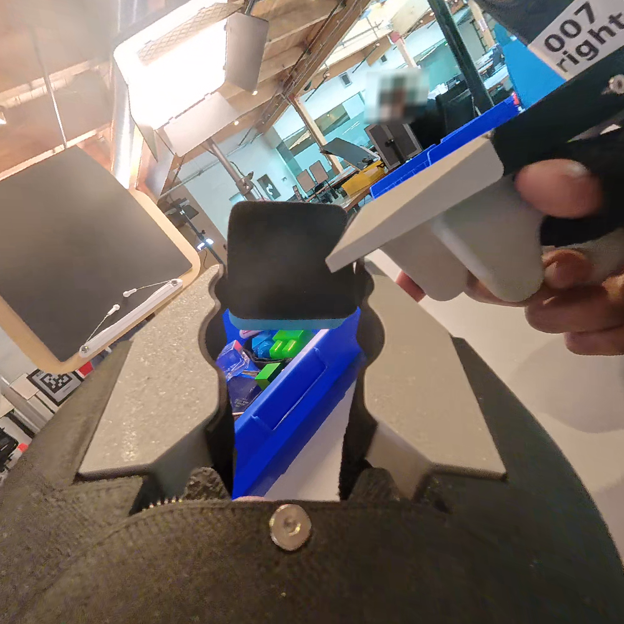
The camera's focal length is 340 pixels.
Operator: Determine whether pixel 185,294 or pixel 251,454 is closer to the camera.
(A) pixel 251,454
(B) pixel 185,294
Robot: B
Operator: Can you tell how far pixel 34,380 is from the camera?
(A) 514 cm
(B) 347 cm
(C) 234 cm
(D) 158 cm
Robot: C
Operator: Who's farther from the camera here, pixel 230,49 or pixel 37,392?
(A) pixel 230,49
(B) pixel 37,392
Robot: B
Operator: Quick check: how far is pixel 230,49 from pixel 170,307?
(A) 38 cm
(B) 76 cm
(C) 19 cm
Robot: B
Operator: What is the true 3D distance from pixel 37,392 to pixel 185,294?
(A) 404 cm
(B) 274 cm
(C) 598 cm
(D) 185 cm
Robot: C
